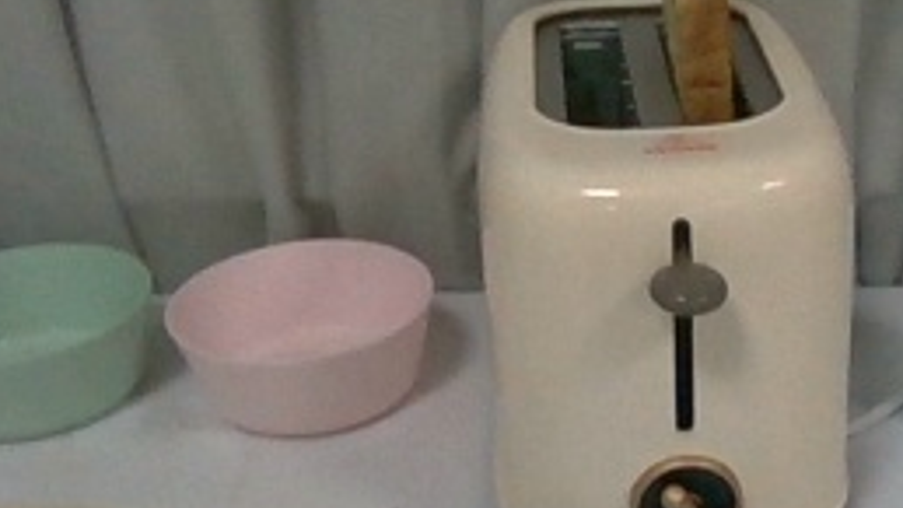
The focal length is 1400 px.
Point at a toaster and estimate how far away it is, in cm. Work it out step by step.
Location: (663, 254)
Edge pixels: (484, 275), (852, 275)
Apparent span = 852 − 484 = 368 px
True span ≈ 12.7 cm
Depth = focal length × true span / apparent span = 1400 × 12.7 / 368 = 48.3 cm
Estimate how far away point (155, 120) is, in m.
0.670
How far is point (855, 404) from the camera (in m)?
0.628
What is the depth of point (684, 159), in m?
0.455
